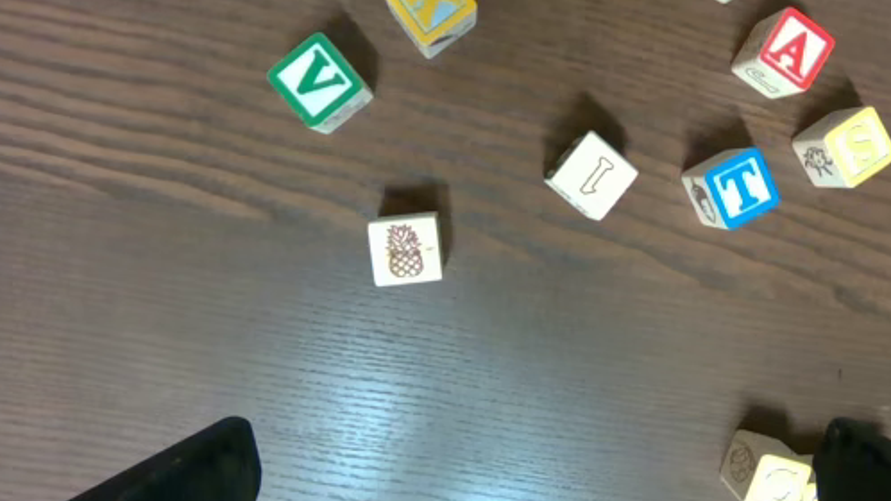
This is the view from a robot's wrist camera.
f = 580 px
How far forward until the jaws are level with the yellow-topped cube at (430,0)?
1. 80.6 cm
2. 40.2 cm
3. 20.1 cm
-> 3. 20.1 cm
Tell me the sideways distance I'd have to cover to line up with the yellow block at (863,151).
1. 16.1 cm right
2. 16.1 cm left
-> 1. 16.1 cm right
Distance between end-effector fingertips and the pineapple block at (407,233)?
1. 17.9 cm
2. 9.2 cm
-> 1. 17.9 cm
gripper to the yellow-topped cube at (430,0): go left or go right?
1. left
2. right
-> 1. left
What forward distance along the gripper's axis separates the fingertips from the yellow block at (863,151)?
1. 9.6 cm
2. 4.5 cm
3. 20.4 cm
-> 3. 20.4 cm
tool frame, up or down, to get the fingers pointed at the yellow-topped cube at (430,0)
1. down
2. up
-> 2. up
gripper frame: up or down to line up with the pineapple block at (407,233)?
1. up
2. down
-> 2. down
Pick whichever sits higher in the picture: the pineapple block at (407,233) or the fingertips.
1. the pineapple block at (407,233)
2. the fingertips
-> 1. the pineapple block at (407,233)
